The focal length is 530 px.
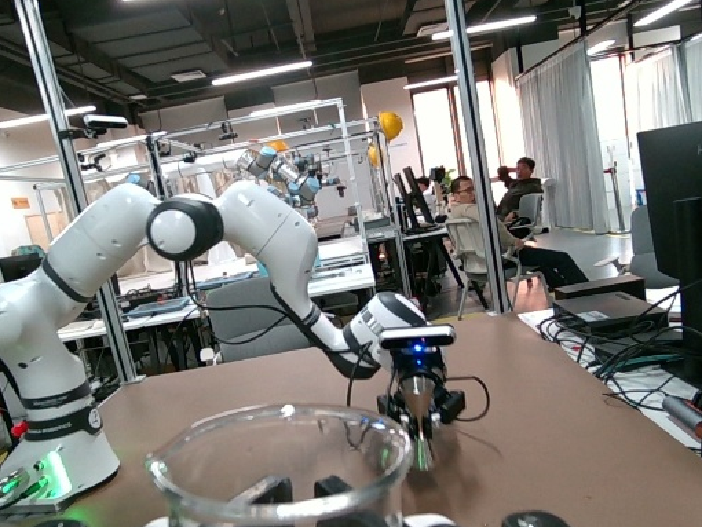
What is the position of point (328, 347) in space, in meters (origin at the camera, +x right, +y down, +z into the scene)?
(-0.041, 0.150, 0.943)

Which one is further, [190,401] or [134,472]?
[190,401]

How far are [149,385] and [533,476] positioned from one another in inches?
45.91

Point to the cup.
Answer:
[278, 500]

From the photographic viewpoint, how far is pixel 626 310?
4.119 feet

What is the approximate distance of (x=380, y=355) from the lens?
3.057 ft

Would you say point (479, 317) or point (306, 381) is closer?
point (306, 381)

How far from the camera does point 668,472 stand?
697mm

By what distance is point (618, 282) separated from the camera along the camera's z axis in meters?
1.47

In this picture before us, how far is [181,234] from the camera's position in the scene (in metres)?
0.84

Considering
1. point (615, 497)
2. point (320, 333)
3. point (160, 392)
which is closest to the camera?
point (615, 497)

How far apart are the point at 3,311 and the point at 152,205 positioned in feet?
0.94

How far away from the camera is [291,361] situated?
1.54 metres

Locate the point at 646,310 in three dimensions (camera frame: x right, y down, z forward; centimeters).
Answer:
(67.6, 10.8, 122.1)

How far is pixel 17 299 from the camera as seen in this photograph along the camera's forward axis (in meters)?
0.84

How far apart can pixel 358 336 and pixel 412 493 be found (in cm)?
28.1

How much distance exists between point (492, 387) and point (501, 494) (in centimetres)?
37.0

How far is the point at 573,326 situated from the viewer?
128.7 centimetres
